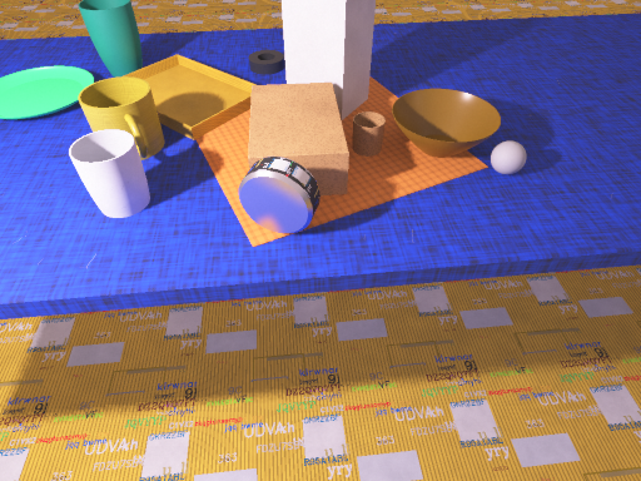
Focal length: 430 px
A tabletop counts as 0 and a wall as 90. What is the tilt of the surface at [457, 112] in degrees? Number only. 49
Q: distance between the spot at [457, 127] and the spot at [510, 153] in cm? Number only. 10.7
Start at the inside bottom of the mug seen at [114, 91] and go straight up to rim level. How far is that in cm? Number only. 8.0
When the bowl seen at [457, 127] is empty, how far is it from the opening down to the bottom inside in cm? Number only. 5.0
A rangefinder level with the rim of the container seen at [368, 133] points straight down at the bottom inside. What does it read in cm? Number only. 4.1
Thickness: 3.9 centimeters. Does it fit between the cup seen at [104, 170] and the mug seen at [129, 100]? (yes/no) no
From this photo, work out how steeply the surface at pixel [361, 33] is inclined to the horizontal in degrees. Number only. 90
